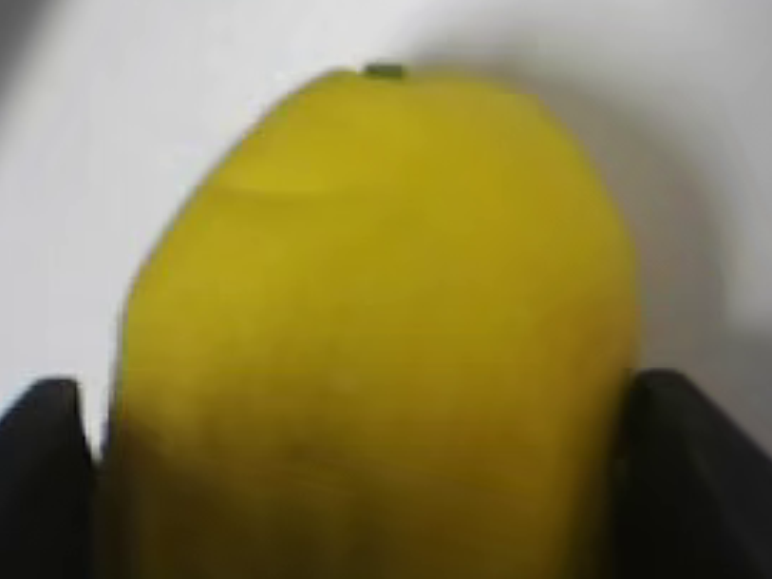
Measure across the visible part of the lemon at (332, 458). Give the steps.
Real span ≈ 3.8 cm
Edges: (106, 438), (605, 484)
Span in the image = √((605 - 106)² + (484 - 438)²) = 501 px
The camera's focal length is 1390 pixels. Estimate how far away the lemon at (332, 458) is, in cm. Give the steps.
Distance from the camera = focal length × real span / span in the image = 1390 × 3.8 / 501 = 10.5 cm
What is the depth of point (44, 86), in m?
0.157
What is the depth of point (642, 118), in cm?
13.2
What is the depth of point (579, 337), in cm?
10.6
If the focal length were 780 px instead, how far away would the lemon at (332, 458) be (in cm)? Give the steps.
Distance from the camera = focal length × real span / span in the image = 780 × 3.8 / 501 = 5.9 cm
